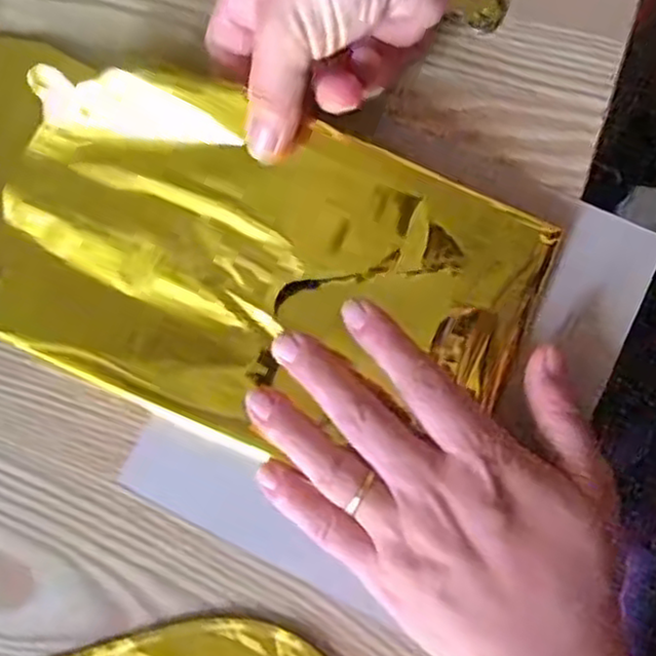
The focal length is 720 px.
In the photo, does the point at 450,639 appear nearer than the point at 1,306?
Yes

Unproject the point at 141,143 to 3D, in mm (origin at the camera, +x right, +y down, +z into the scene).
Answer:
(-77, -78, 307)

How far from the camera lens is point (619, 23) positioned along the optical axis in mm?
315

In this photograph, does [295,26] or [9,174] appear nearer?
[295,26]

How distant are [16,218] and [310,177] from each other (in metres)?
0.130

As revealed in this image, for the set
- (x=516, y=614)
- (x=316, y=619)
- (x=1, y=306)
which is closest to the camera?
(x=516, y=614)

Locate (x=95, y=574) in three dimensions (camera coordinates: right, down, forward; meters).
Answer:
(-0.092, 0.099, 0.301)

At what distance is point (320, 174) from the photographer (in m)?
0.296

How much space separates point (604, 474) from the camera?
261 millimetres

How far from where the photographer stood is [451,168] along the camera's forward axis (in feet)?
1.031

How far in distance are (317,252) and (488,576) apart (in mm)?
140

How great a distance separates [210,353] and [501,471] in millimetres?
127

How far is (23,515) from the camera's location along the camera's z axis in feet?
1.022

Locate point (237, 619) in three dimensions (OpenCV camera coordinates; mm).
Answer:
(-35, 114, 291)

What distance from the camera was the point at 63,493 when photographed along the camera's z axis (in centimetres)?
31.0

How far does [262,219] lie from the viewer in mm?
299

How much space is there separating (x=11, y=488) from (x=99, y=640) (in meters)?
0.072

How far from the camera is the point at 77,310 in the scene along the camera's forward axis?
314mm

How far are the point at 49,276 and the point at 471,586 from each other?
21.3 centimetres

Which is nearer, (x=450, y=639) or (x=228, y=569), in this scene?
(x=450, y=639)

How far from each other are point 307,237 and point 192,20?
12.8cm

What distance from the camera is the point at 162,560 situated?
30.0 cm

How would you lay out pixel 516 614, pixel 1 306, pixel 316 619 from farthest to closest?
pixel 1 306
pixel 316 619
pixel 516 614
